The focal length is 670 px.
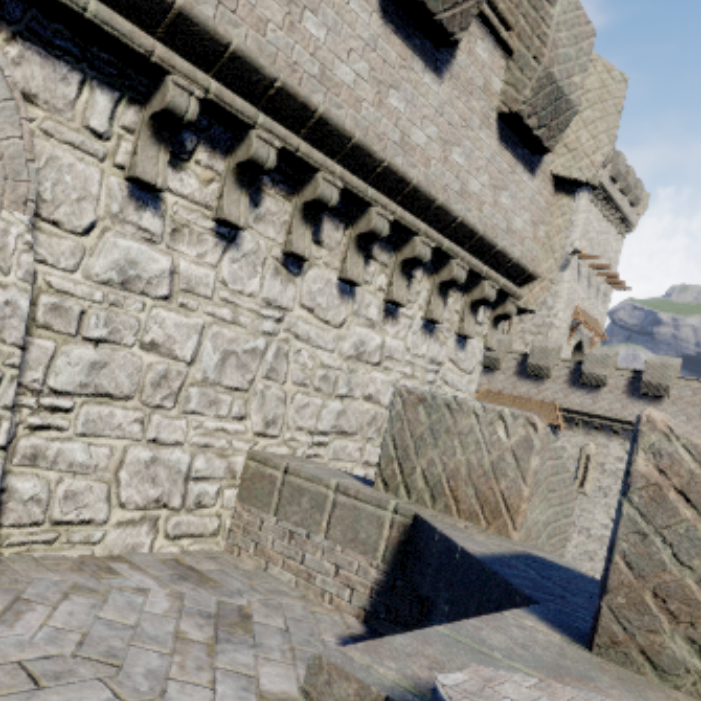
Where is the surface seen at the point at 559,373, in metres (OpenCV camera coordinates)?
(11.67, 1.27, 41.56)

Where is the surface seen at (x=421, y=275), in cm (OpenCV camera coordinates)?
(86, -100, 907)

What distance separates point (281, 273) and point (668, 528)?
473cm

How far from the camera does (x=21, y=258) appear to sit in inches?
169

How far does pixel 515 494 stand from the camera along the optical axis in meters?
5.60

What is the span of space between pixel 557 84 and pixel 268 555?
714 cm

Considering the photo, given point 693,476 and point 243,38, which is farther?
point 243,38

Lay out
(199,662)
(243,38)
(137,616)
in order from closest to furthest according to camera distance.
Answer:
(199,662), (137,616), (243,38)

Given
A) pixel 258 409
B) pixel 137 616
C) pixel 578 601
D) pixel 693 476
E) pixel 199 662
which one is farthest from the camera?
pixel 258 409

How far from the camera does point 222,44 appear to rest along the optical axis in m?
5.26

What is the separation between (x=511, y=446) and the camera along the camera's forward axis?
5686 millimetres

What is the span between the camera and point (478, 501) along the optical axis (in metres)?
5.74

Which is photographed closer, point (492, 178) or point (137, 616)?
point (137, 616)

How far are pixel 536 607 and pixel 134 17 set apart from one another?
4613mm

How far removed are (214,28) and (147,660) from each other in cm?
456

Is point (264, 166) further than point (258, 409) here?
No

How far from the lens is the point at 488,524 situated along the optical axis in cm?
566

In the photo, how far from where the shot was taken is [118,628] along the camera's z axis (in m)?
4.11

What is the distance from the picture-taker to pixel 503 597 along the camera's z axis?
12.9 feet

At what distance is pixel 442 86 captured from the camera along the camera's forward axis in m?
8.08

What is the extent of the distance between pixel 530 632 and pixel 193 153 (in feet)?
14.8

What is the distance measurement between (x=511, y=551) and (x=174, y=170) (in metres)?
3.96

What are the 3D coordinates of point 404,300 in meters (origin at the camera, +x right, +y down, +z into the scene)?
(0.61, -0.63, 8.53)
